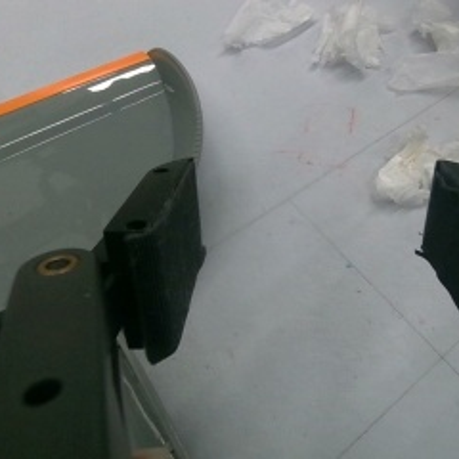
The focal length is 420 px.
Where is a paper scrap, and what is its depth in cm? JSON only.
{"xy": [266, 20], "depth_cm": 26.0}
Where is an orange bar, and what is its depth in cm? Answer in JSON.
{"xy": [138, 58], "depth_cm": 23.3}
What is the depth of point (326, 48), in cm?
24.7
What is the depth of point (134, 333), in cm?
8.3
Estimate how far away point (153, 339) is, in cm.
8.5
